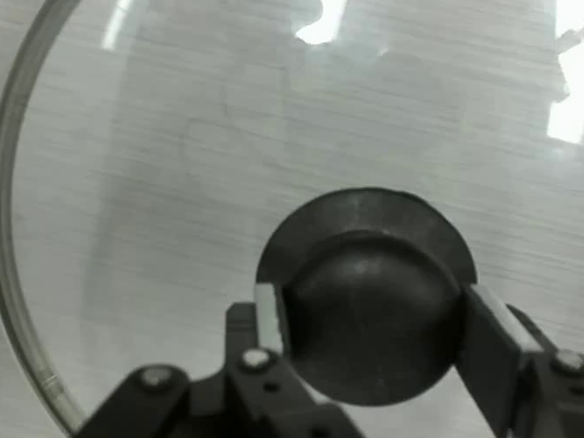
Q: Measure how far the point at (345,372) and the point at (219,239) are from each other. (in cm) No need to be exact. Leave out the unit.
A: 15
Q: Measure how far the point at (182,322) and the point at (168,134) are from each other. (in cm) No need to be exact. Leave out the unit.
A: 9
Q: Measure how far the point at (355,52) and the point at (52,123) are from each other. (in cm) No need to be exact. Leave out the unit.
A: 14
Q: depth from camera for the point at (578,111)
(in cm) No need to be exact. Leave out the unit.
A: 28
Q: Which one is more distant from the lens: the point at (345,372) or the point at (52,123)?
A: point at (52,123)
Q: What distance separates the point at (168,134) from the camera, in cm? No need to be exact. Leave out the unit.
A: 29
